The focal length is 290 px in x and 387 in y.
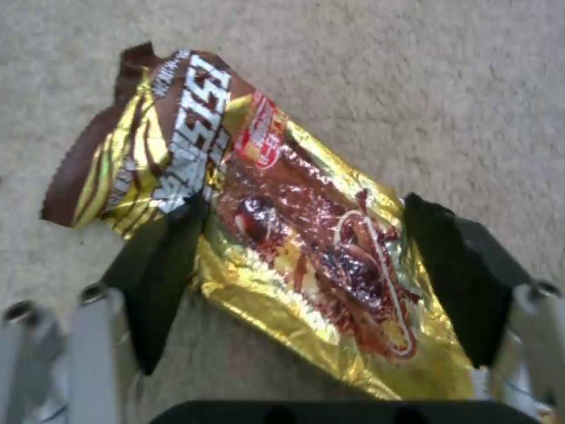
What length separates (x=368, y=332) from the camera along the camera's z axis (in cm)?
11.1

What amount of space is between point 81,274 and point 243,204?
0.228 feet

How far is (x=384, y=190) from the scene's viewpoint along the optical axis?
12.9 centimetres

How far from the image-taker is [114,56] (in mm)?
142

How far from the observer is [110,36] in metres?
0.14

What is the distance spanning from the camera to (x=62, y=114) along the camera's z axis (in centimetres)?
13.4

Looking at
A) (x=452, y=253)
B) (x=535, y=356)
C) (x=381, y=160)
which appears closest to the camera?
(x=535, y=356)

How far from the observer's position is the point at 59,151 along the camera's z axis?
0.423ft

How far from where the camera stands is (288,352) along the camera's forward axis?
11.7 centimetres

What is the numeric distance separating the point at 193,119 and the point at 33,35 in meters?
0.10

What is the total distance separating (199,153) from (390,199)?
0.08 m

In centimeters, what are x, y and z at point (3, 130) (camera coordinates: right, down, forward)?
(-12.3, -2.7, 12.9)

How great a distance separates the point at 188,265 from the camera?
0.11 metres

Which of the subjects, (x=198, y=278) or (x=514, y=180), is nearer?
(x=198, y=278)

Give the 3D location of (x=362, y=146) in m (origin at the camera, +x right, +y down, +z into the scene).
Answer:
(0.041, -0.025, 0.146)

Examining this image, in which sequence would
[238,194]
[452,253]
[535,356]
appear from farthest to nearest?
1. [238,194]
2. [452,253]
3. [535,356]

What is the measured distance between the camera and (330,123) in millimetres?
148

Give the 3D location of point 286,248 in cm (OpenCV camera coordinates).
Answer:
(0.2, 1.1, 11.6)

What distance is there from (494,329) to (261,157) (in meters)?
0.09

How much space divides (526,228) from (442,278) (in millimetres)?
73

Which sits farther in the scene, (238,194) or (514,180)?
(514,180)

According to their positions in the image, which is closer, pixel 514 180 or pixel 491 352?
pixel 491 352

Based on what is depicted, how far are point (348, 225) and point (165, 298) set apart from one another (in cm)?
7.2
